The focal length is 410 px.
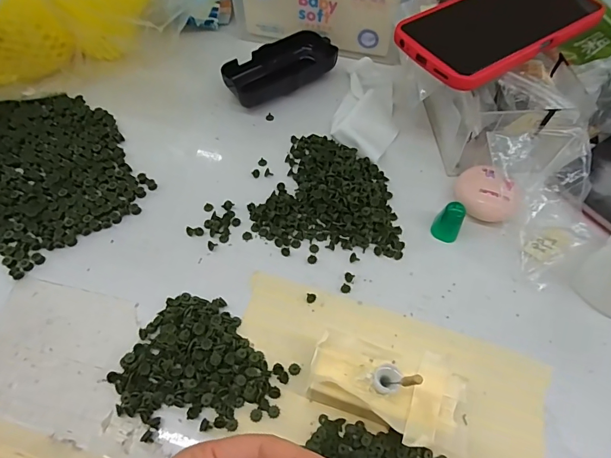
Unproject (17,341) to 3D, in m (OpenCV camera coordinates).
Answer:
(-0.187, 0.073, 0.266)

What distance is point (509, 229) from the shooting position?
0.303 metres

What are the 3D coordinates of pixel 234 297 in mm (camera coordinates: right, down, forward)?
(-49, 48, 286)

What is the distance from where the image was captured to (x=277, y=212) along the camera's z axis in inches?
12.31

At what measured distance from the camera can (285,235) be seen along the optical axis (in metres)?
0.309

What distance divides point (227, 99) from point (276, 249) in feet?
0.588

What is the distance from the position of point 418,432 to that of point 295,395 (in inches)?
3.03

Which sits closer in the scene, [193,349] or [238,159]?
[193,349]

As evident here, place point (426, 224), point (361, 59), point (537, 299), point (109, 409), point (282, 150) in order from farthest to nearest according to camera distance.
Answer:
point (361, 59) > point (282, 150) > point (426, 224) > point (537, 299) > point (109, 409)

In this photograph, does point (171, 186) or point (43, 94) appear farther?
point (43, 94)

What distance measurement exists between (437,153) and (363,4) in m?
0.157

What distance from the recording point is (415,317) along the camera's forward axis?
0.917ft

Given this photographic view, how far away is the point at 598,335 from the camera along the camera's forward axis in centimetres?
27.4

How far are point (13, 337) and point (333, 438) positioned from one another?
21.4cm

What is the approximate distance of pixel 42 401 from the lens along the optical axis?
24.9 centimetres

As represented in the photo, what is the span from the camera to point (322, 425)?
9.54 inches

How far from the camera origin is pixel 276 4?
0.398m

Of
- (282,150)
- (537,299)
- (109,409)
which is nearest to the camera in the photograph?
(109,409)

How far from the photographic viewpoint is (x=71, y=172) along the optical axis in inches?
13.10

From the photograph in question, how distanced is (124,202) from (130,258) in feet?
0.158

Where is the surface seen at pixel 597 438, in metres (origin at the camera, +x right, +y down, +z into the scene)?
(0.173, 0.124, 0.242)

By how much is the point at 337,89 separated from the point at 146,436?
1.049 feet

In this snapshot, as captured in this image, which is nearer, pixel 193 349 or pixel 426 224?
pixel 193 349
